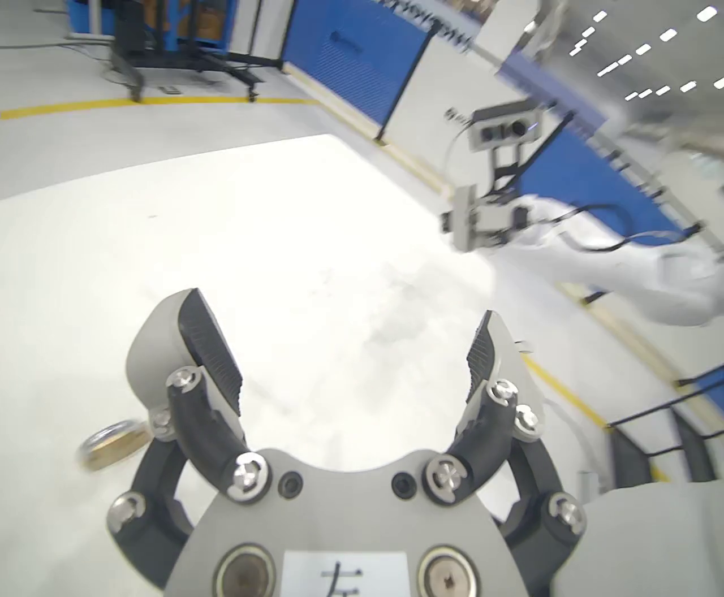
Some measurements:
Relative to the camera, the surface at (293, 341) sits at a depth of 318 mm.
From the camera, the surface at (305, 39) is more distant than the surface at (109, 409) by 2434 mm.
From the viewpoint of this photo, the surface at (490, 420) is 74 mm away.
